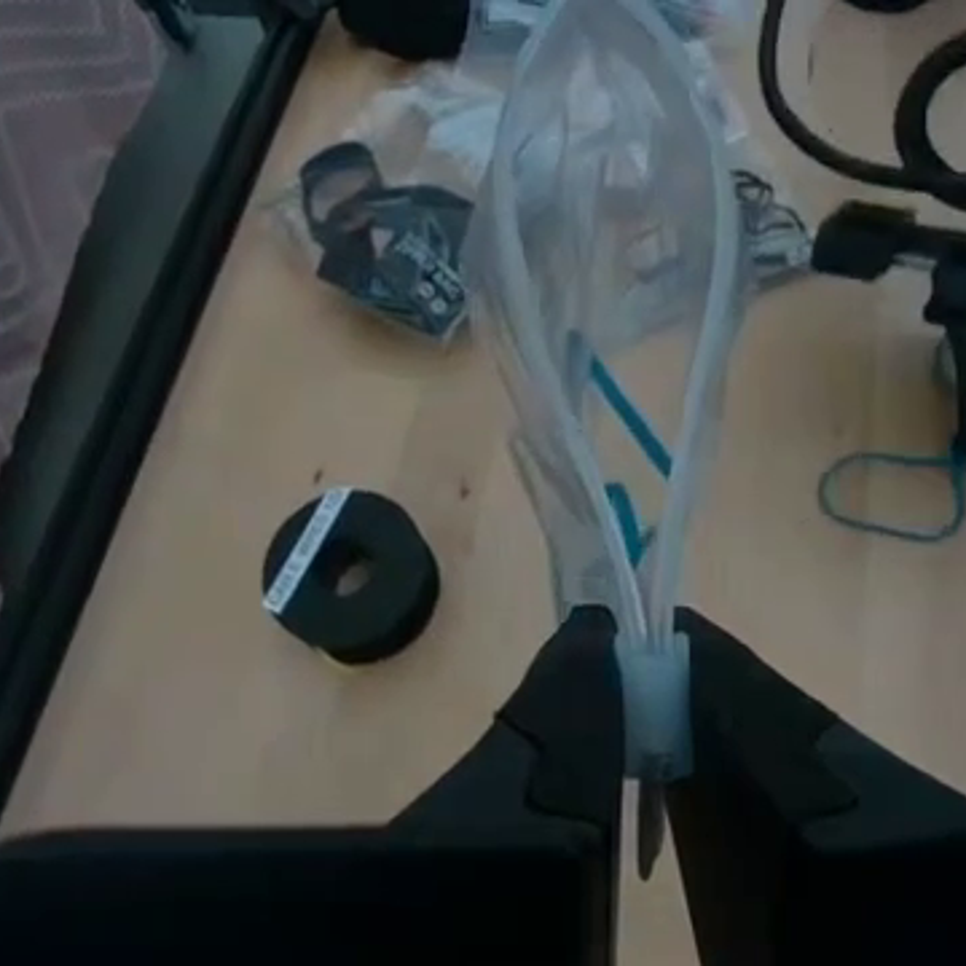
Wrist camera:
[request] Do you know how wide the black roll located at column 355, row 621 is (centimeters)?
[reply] 7 cm or so.
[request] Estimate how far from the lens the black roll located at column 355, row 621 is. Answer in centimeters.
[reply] 35 cm, roughly.
